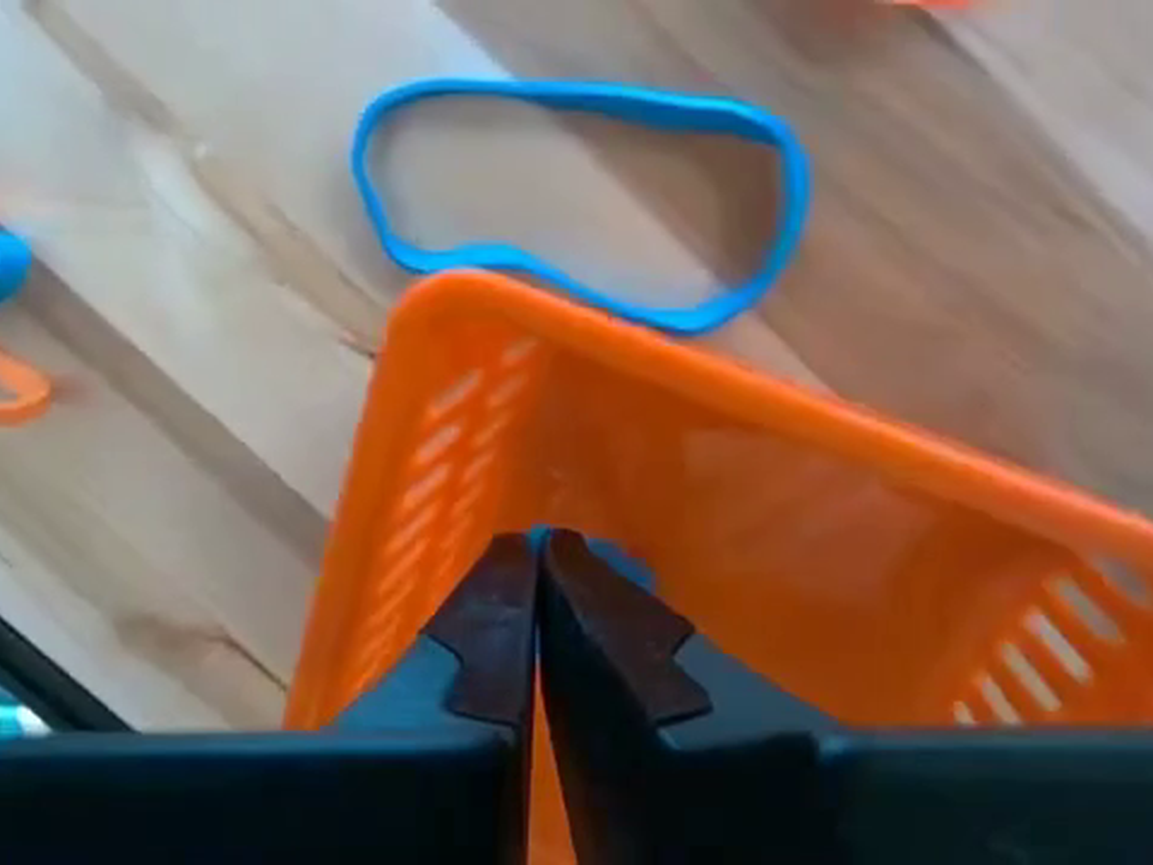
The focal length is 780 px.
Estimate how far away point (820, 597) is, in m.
0.139
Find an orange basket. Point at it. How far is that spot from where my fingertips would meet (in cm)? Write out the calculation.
Where the fingertips would meet: pixel (545, 564), depth ≈ 10.9 cm
Orange basket: pixel (916, 580), depth ≈ 13.3 cm
Ahead = object depth − fingertip depth = 13.3 − 10.9 = 2.4 cm
Right of the fingertips ≈ 6.6 cm
Down from the fingertips ≈ 0.7 cm
Straight-line distance = √(ahead² + right² + down²) = √(2.4² + 6.6² + 0.7²) = 7.1 cm
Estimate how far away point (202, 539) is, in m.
0.174
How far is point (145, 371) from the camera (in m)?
0.160
